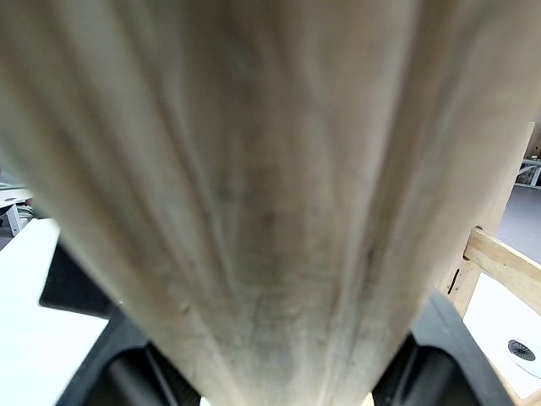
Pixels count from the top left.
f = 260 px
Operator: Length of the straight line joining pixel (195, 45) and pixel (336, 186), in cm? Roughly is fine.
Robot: approximately 3 centimetres
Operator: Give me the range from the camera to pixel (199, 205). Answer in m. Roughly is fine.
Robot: approximately 0.05 metres
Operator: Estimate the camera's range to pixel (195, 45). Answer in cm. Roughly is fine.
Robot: approximately 4 centimetres
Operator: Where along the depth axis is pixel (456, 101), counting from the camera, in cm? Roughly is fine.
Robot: approximately 4 centimetres
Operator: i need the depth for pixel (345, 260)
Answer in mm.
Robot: approximately 52 millimetres
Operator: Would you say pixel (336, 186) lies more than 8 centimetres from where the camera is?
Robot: no
